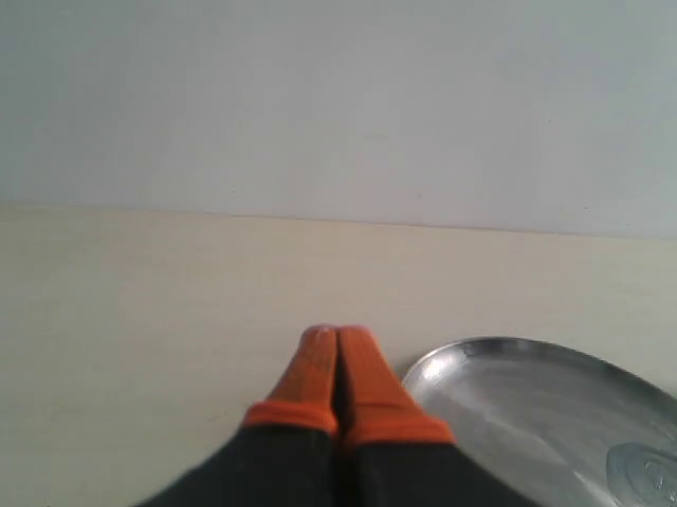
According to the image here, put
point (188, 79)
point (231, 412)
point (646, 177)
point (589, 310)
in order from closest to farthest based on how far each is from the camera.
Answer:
1. point (231, 412)
2. point (589, 310)
3. point (188, 79)
4. point (646, 177)

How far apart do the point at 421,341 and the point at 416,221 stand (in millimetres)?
273

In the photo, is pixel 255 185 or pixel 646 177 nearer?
pixel 255 185

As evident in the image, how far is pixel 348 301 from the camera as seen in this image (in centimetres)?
53.0

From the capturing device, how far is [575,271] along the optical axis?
651mm

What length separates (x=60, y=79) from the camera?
59.5cm

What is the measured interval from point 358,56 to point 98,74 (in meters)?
0.297

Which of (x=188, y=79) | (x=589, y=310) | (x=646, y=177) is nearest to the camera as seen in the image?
(x=589, y=310)

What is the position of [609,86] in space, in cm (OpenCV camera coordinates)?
(34.8, -18.4, 67.0)

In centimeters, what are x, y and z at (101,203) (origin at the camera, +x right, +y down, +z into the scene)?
(-29.8, -3.4, 66.4)

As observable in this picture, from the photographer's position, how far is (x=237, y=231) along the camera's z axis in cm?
64.5

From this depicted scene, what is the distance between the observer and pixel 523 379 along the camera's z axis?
0.445 metres

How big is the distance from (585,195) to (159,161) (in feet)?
1.894

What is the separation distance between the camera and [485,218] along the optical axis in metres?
0.736

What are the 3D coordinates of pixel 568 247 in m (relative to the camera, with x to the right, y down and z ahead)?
(0.317, 0.024, 0.717)

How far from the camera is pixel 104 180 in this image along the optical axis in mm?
651

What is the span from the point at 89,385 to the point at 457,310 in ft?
1.127

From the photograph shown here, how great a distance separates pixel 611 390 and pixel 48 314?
0.486 m

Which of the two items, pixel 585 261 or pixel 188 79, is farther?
pixel 585 261

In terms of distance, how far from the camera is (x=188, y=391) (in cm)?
39.3

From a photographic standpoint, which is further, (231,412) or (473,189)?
(473,189)

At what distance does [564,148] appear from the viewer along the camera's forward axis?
0.702 m

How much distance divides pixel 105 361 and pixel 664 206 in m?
0.754
